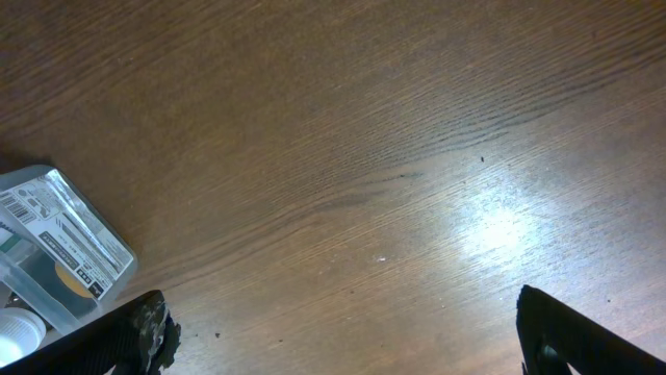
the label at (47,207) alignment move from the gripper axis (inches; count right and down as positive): -7.7, 1.5
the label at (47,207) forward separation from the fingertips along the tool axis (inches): 5.1
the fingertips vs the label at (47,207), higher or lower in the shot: lower
